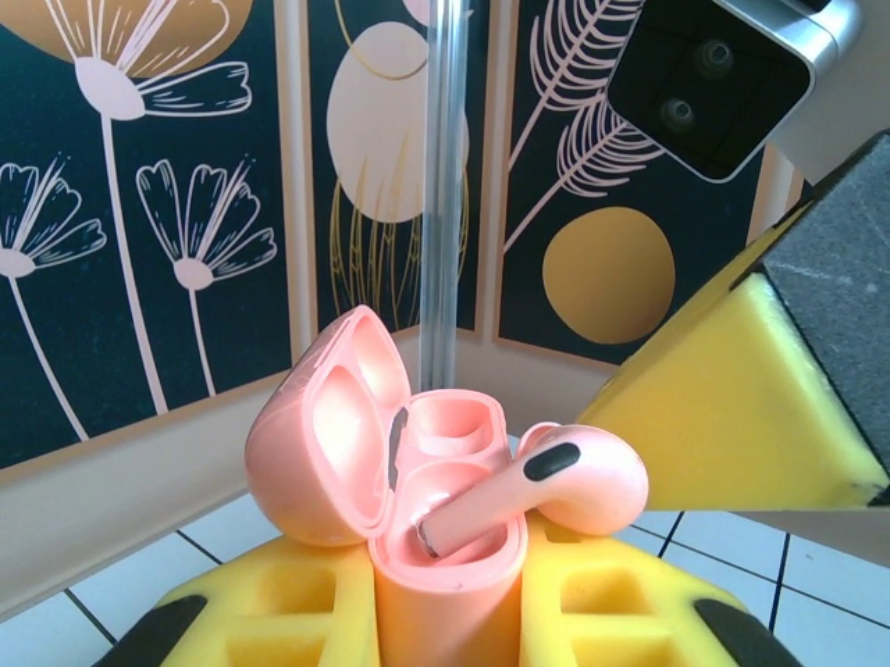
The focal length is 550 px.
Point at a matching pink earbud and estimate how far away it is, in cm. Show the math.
Position in the image: (556, 480)
Edges: (454, 497), (645, 471)
Apparent size = √((645 - 454)² + (497 - 471)²) = 193 px
Actual size ≈ 2.7 cm
Distance from the camera = focal length × actual size / apparent size = 550 × 2.7 / 193 = 7.7 cm
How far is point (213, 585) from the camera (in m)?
0.07
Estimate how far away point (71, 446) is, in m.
0.48
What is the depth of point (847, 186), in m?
0.08
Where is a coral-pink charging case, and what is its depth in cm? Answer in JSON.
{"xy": [447, 591], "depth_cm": 6.8}
